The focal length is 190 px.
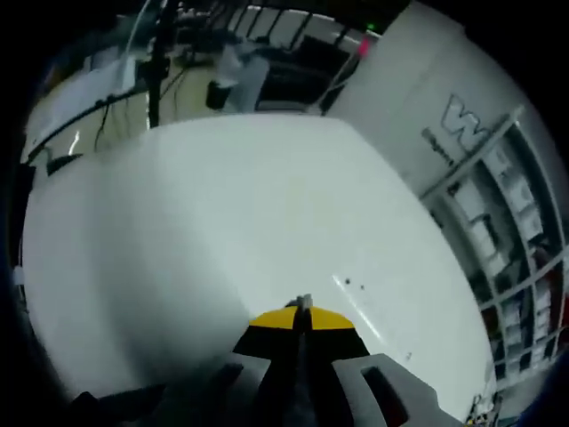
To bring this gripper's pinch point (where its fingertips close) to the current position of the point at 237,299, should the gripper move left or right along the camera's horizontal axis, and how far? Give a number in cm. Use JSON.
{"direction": "left", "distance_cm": 8.5}

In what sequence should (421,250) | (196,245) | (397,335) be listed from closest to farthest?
(196,245) → (397,335) → (421,250)

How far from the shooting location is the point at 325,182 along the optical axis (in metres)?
0.423

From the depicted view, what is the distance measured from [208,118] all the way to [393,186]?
61.5cm

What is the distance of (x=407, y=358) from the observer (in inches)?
10.11

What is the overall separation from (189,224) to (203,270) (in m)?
0.071

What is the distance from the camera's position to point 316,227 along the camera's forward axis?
0.337m

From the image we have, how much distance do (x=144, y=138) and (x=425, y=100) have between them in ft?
8.142

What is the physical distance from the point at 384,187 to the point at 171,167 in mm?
583

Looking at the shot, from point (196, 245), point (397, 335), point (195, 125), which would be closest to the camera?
point (196, 245)

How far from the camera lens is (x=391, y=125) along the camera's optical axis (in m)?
1.884

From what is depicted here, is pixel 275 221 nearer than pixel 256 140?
Yes

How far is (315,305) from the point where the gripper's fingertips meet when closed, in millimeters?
146

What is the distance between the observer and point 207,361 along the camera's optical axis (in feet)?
0.512

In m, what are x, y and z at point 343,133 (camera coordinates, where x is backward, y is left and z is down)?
(-0.658, -0.185, -0.339)

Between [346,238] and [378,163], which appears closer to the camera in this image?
[346,238]

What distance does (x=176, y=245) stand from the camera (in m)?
0.216

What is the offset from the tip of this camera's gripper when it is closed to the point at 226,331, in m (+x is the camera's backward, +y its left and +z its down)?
(-0.060, 0.095, 0.077)

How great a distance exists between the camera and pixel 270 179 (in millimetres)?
354

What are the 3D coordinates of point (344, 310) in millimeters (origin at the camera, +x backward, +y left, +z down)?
(-270, -78, 141)

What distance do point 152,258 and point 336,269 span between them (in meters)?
0.283

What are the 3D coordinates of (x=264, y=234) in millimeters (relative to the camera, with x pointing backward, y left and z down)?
(-285, 48, 20)

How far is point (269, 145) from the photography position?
16.27 inches

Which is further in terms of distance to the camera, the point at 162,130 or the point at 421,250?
the point at 421,250

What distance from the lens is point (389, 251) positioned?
0.396m

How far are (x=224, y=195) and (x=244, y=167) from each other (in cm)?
8.0

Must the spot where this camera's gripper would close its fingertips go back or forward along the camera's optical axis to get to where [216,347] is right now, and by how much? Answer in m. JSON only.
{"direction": "forward", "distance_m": 0.043}
